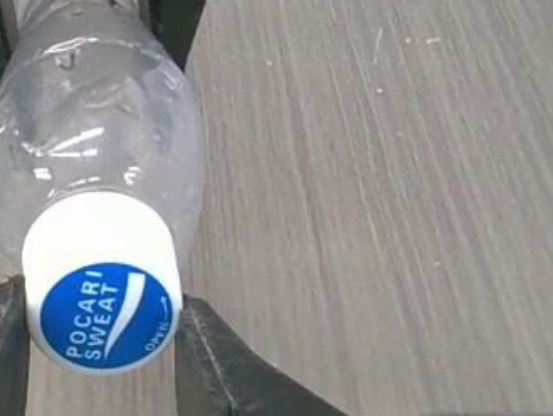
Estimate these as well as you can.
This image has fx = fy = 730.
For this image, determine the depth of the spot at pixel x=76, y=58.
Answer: 16.9cm
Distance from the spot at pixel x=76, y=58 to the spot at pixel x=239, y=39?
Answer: 34.2cm
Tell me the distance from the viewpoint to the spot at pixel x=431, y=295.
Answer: 41.5cm
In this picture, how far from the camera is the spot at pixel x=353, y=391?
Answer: 37.3cm
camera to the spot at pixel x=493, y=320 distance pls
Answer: 41.4cm
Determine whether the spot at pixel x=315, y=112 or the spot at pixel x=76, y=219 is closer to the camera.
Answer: The spot at pixel x=76, y=219
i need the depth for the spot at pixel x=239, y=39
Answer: 50.2cm
